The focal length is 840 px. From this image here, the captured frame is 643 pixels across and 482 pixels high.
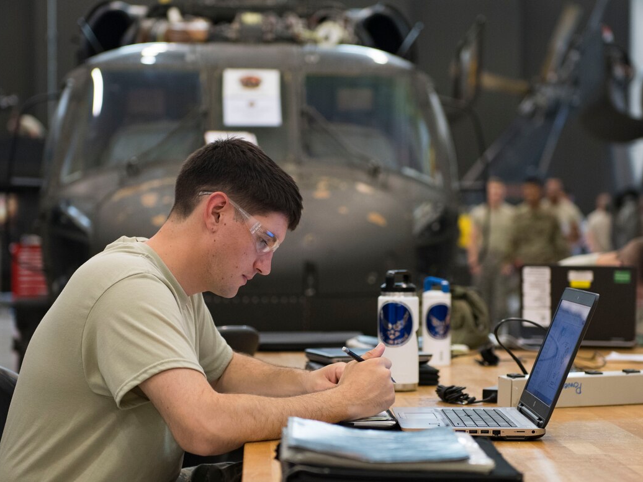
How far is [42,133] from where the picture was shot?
493 inches

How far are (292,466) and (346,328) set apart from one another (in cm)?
321

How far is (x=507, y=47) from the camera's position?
15.2 m

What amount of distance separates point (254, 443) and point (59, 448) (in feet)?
1.37

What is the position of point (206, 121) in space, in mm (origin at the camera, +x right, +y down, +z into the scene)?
(-664, -694, 4879)

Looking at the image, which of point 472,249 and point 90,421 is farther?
point 472,249

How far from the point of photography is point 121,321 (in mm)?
1680

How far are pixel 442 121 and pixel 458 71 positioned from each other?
1.07 feet

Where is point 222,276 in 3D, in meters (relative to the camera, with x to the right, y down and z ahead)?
(-0.23, 0.08, 1.94)

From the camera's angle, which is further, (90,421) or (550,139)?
(550,139)

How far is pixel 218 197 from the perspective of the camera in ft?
6.17

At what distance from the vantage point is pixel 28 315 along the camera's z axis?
15.2 ft

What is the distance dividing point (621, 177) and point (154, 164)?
957 cm

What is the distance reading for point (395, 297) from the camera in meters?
2.35

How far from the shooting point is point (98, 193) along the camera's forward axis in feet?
15.1

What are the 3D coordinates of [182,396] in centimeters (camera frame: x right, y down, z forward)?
(-27, 30, 163)

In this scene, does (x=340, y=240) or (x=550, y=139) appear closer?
(x=340, y=240)

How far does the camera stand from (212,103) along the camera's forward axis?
16.1ft

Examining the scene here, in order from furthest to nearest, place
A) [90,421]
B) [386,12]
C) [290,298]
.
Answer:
1. [386,12]
2. [290,298]
3. [90,421]

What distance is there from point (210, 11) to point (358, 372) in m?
4.49

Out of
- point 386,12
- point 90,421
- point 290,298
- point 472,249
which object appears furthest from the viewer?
point 472,249

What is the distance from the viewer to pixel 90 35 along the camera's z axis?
18.2 feet

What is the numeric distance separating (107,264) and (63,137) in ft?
11.3
